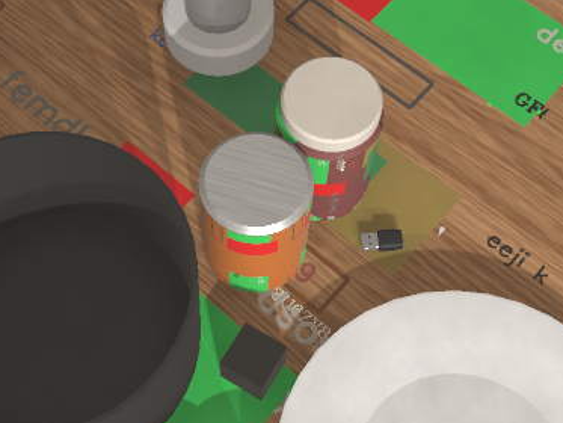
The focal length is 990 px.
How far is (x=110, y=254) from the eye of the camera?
71.7 centimetres

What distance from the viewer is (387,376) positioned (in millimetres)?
682

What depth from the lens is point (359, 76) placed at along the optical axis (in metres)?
0.65

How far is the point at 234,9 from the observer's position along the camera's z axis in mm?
743

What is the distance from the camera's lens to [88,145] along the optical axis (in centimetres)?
63.7

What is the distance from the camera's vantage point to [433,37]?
81.2cm

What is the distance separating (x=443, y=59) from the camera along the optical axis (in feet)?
2.63

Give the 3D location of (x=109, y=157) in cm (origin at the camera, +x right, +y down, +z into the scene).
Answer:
(-11.3, -3.5, 64.2)

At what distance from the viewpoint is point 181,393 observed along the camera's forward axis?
66.5 centimetres

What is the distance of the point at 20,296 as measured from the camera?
2.299ft
